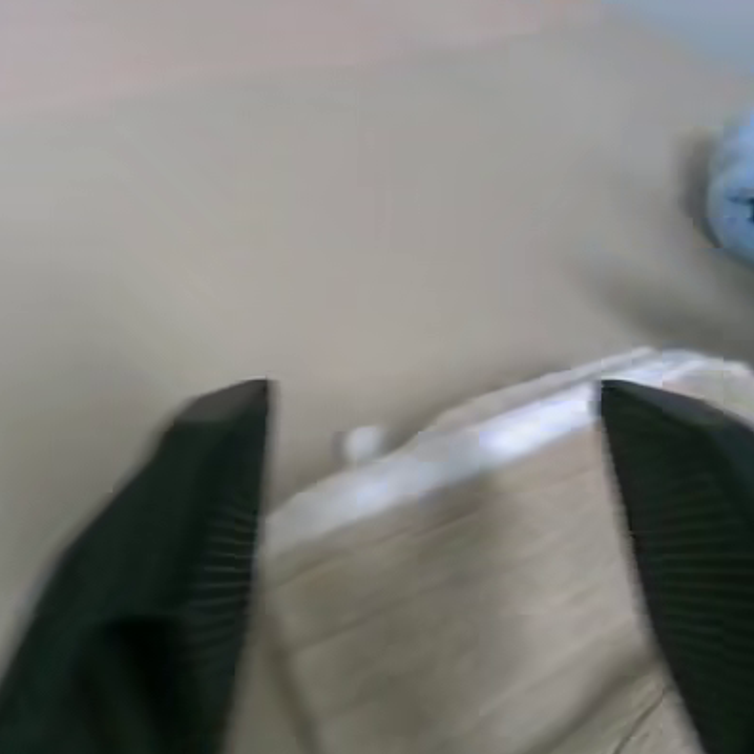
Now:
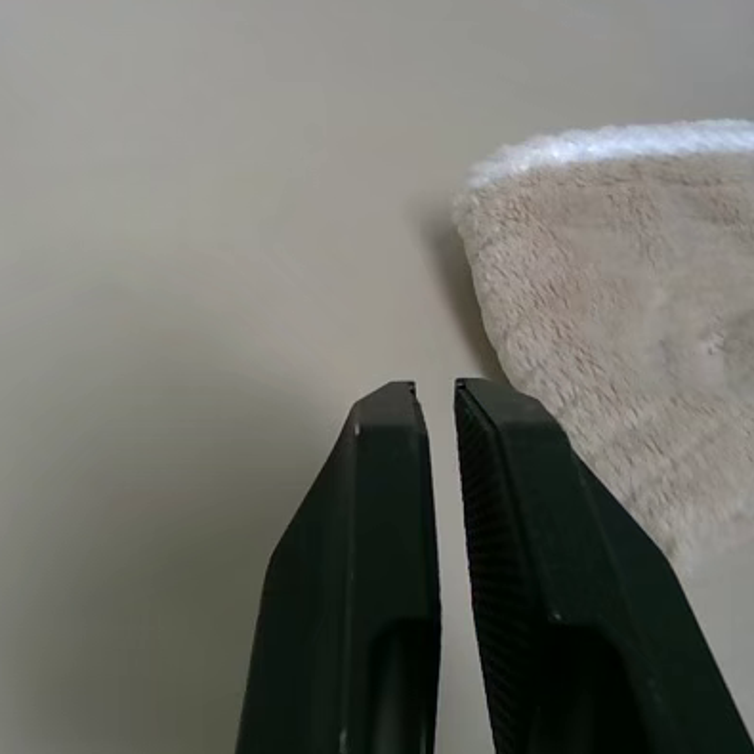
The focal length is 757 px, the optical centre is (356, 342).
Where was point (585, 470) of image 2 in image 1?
on the gripper
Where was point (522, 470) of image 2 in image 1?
on the gripper
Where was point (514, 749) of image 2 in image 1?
on the gripper
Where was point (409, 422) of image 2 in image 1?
on the gripper
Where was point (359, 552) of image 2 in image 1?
on the gripper
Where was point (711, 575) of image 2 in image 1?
out of view
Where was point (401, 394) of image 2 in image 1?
on the gripper
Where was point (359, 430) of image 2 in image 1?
on the gripper
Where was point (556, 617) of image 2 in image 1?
on the gripper
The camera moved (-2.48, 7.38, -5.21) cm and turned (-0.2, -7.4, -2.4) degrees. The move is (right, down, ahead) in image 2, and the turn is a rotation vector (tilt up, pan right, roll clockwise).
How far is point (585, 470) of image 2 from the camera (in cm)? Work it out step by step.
Match in image 1: it moves with the camera, so can't triangulate
Depth ≈ 7.3 cm
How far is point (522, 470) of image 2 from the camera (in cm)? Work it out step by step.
Match in image 1: it moves with the camera, so can't triangulate
Depth ≈ 7.3 cm
